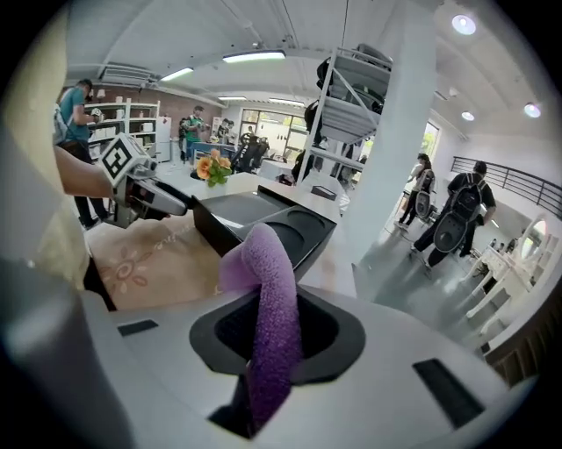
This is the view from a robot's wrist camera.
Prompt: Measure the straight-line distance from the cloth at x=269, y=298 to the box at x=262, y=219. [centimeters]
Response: approx 16.6 cm

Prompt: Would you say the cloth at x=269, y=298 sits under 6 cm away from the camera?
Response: no

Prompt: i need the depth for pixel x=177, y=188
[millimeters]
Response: Looks like 249 mm.

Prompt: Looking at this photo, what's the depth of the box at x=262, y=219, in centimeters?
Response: Around 23.6 cm.

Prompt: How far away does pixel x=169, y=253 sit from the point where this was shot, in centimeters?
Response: Close to 20.2 cm.

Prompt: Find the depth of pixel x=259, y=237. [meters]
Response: Its depth is about 0.109 m.

